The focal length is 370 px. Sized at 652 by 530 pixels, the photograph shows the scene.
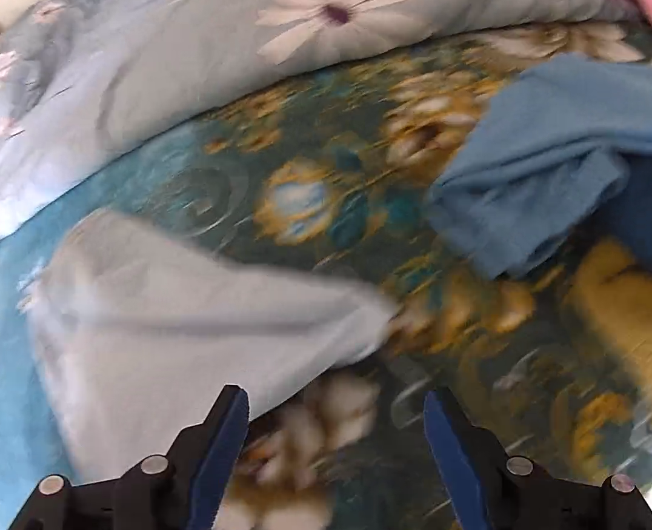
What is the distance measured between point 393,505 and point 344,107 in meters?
0.326

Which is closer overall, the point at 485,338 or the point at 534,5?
the point at 485,338

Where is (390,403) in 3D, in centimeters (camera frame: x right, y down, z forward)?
(3.9, 8.4, 21.4)

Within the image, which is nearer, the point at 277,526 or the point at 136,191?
the point at 277,526

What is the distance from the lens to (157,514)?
0.056 meters

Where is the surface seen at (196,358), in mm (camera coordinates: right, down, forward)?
(-94, 67, 253)

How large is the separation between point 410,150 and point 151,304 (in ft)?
0.808

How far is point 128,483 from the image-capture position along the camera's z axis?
0.201ft

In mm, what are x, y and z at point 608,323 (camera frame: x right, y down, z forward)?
(184, 35, 191)

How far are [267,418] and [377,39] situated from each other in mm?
377

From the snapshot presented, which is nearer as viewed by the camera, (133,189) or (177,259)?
(177,259)

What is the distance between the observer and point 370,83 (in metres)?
0.337

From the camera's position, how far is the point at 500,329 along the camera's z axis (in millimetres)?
214

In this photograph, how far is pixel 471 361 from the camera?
0.693ft

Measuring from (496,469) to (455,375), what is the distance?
150mm

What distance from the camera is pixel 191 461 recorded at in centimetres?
7.3

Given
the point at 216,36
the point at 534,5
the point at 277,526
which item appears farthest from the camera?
the point at 216,36

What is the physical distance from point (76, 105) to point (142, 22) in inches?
7.90

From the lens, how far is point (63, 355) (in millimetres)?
301

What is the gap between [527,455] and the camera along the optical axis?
0.177 metres

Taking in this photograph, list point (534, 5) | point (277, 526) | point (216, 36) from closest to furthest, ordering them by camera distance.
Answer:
1. point (277, 526)
2. point (534, 5)
3. point (216, 36)

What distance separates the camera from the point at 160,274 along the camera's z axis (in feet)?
0.976

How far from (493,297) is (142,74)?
19.03 inches
